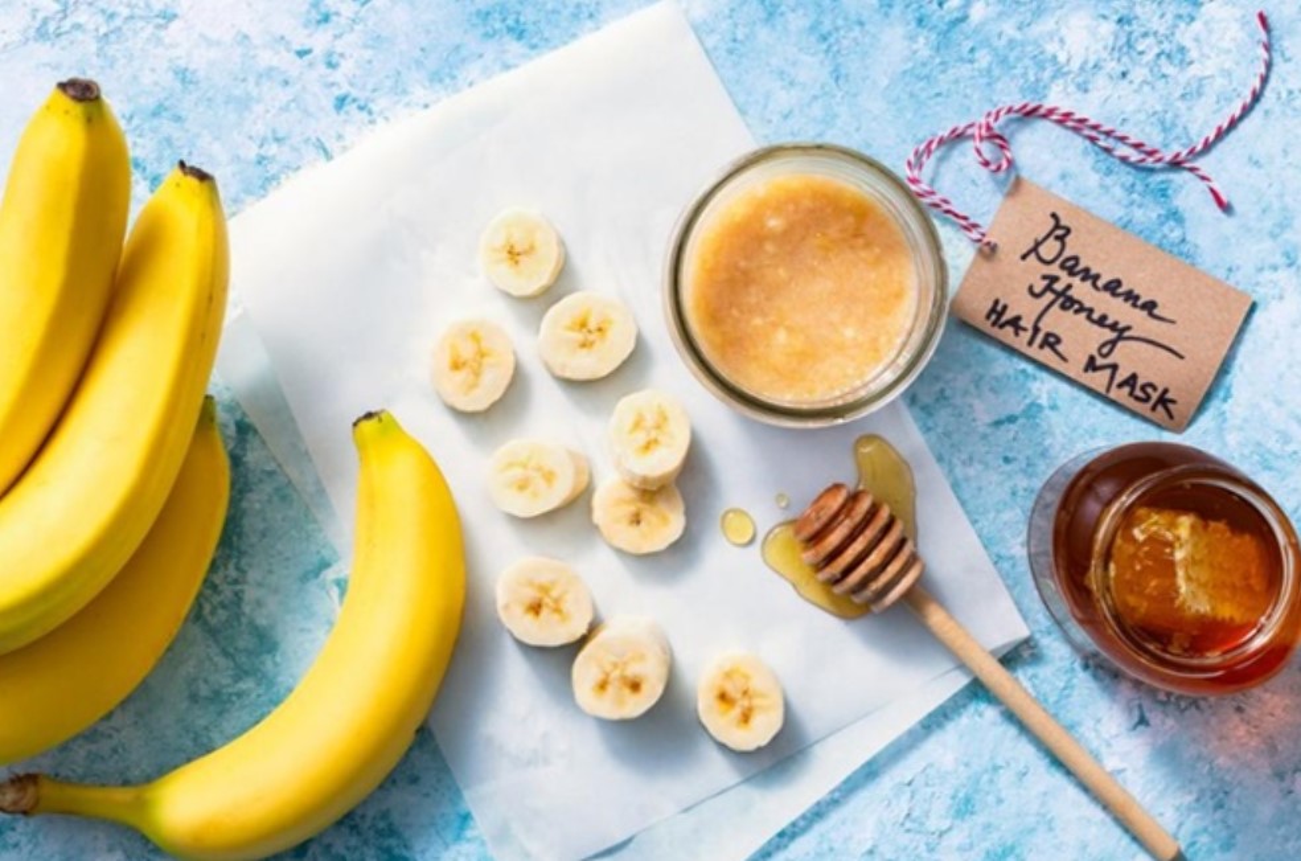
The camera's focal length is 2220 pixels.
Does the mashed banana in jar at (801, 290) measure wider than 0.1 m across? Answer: no
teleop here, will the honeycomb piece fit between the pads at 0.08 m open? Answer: yes
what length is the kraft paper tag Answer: roughly 0.082 m
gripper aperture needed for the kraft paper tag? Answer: roughly 0.048 m
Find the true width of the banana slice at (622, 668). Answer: roughly 0.034 m
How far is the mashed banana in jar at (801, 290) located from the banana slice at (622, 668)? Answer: roughly 0.128 m
